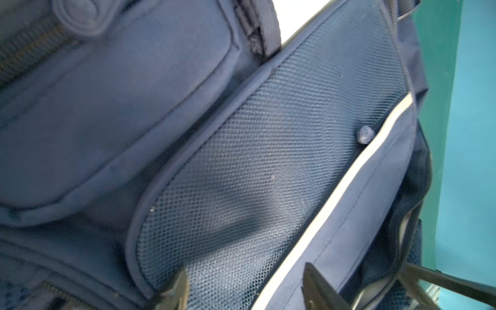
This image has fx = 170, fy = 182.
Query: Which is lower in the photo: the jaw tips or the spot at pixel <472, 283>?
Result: the spot at pixel <472, 283>
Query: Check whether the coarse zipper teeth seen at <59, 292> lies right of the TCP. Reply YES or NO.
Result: NO
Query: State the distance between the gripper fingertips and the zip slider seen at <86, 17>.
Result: 0.113 m
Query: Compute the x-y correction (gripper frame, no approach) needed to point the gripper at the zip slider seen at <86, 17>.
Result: 0.050 m left and 0.101 m up
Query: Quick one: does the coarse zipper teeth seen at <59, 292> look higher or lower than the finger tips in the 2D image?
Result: lower
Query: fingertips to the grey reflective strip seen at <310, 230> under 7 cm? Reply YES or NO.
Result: YES
